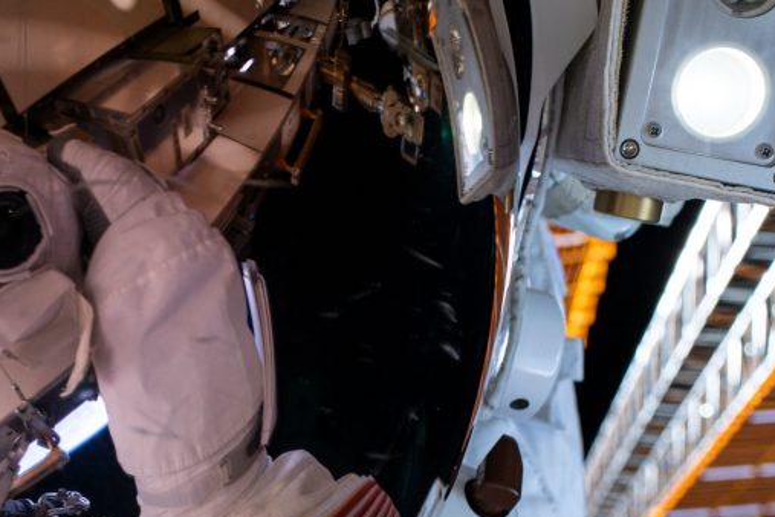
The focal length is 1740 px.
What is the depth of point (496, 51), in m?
0.685
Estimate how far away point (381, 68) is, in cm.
62.9
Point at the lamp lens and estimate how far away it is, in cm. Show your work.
Pixel: (719, 92)
Edge pixels: (679, 121), (760, 61)
Span in the image = √((760 - 679)² + (121 - 61)²) = 101 px
Physical span ≈ 4.2 cm
Distance from the camera = focal length × physical span / span in the image = 1740 × 4.2 / 101 = 72.4 cm
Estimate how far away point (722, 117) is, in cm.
72.9
